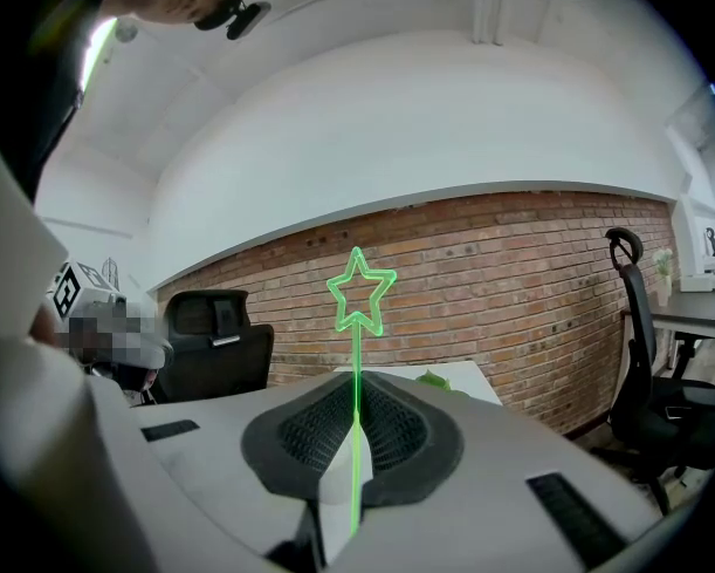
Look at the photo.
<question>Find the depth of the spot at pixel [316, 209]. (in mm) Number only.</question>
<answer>725</answer>
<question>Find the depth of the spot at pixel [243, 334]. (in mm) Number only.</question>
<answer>559</answer>
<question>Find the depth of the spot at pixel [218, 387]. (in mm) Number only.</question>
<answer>479</answer>
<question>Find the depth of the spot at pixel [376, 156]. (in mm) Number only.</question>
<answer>659</answer>
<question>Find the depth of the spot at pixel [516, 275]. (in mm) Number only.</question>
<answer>619</answer>
